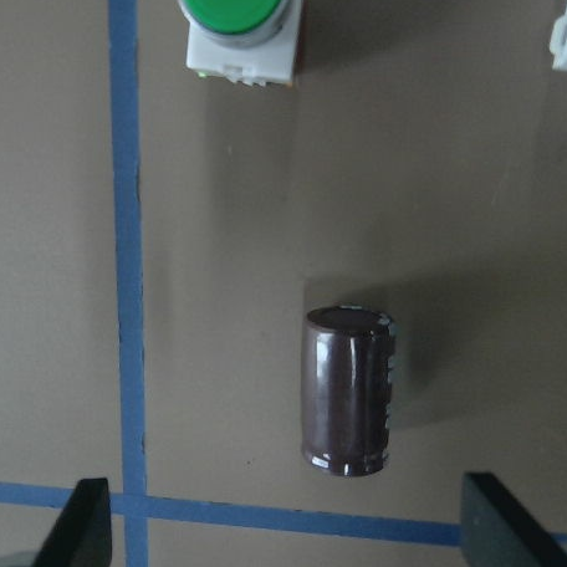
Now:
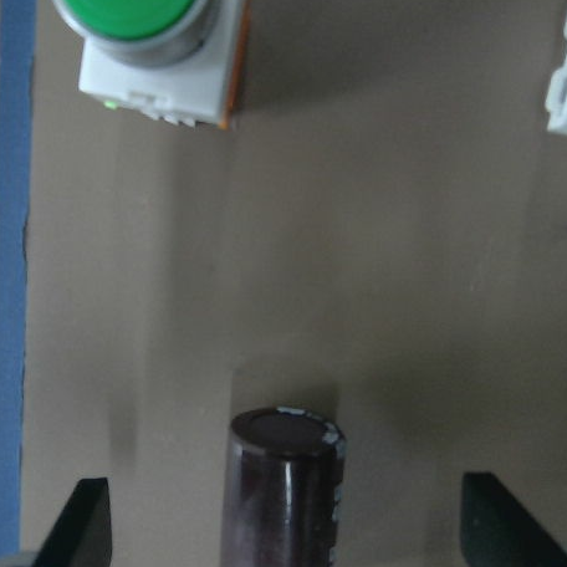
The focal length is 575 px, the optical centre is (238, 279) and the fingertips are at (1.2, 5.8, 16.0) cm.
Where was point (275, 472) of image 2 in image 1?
[343, 345]
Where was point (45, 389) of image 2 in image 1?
[159, 302]
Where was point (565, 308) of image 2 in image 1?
out of view
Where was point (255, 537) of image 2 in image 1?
[329, 395]
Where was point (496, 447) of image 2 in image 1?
[517, 327]
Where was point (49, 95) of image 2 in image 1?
[150, 69]
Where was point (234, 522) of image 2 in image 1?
[312, 385]
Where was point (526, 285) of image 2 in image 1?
[538, 197]
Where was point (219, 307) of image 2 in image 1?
[291, 229]
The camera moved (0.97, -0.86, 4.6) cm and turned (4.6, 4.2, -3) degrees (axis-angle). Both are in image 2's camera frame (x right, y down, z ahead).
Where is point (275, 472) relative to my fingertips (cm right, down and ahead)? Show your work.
Match in image 1: (343, 345)
Lens distortion: small
Corrected for the turn = (343, 345) rotated by (-4.6, -4.2, 3) degrees = (296, 396)
Shift in y = 396 - 472 = -76 px
Pixels from centre = 396 - 279 = 117 px
Depth = (focal length × move down - pixels from centre × move ahead) / shift = (575 × (-0.86) - 117 × 4.6) / (-76) = (-494.5 - 538.2) / (-76) = -1032.7 / (-76) = 13.6 cm
Right of the camera = (x - centre x) × depth / focal length = (275 - 238) × 13.6 / 575 = 0.9 cm
Down from the camera = (y - centre y) × depth / focal length = (472 - 279) × 13.6 / 575 = 4.6 cm
From the fingertips = (right, down, depth) - fingertips = (0.9, 4.6, 13.6) - (1.2, 5.8, 16.0) = (-0.3, -1.2, -2.4) cm
Would closing now pinch that exact spot? maybe
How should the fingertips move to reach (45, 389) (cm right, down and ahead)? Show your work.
Match in image 1: (159, 302)
Lens distortion: small
Corrected for the turn = (159, 302) rotated by (-4.6, -4.2, 3) degrees = (113, 344)
Shift in x = 113 - 45 = 68 px
Pixels from centre = 113 - 238 = -125 px
Depth = (focal length × move right - pixels from centre × move ahead) / shift = (575 × 0.97 - (-125) × 4.6) / 68 = (557.75 - (-575)) / 68 = 1132.75 / 68 = 16.7 cm
Right of the camera = (x - centre x) × depth / focal length = (45 - 238) × 16.7 / 575 = -5.6 cm
Down from the camera = (y - centre y) × depth / focal length = (389 - 279) × 16.7 / 575 = 3.2 cm
From the fingertips = (right, down, depth) - fingertips = (-5.6, 3.2, 16.7) - (1.2, 5.8, 16.0) = (-6.8, -2.6, 0.7) cm
Would closing now pinch that exact spot? no
